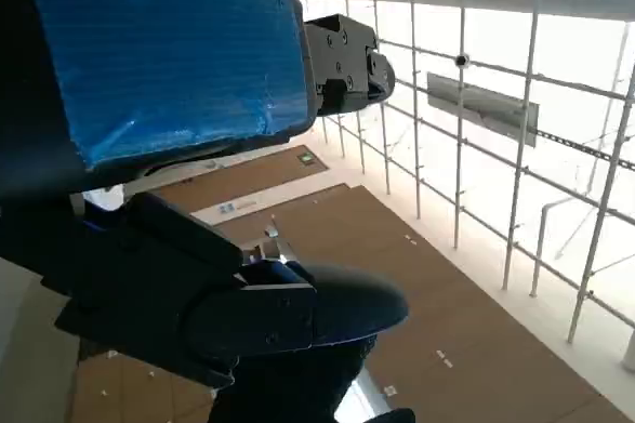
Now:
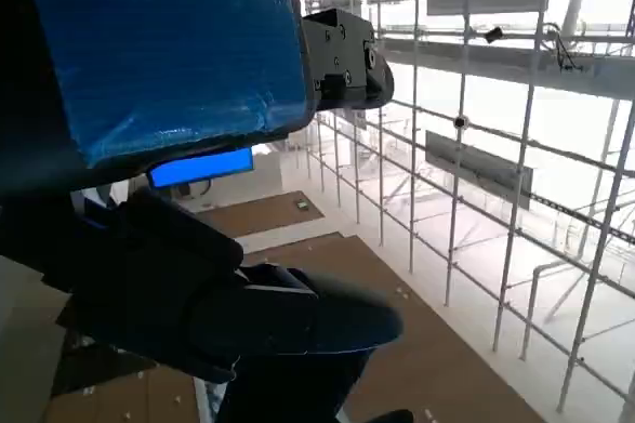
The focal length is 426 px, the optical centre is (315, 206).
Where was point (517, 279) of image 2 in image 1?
[525, 218]
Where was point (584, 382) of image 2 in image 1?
[593, 314]
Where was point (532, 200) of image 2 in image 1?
[539, 137]
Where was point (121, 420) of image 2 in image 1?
[147, 377]
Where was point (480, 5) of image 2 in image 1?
out of view
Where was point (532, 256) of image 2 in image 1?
[540, 194]
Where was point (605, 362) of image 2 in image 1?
[614, 294]
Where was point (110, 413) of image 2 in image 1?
[135, 373]
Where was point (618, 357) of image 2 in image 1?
[627, 288]
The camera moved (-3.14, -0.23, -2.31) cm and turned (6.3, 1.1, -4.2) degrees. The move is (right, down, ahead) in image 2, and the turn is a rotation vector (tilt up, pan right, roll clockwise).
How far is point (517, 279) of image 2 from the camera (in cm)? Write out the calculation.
Same point in image 1: (525, 218)
Lens distortion: small
Without the rotation = (525, 218) rotated by (-6.3, -1.1, 4.2) degrees = (514, 280)
Disparity in x = 514 - 517 = -3 px, too small to triangulate
Depth by eye ≈ 289.6 cm
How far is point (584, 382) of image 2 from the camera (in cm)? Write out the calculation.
Same point in image 1: (593, 314)
Lens distortion: small
Without the rotation = (593, 314) rotated by (-6.3, -1.1, 4.2) degrees = (581, 384)
Disparity in x = 581 - 584 = -3 px, too small to triangulate
Depth by eye ≈ 240.6 cm
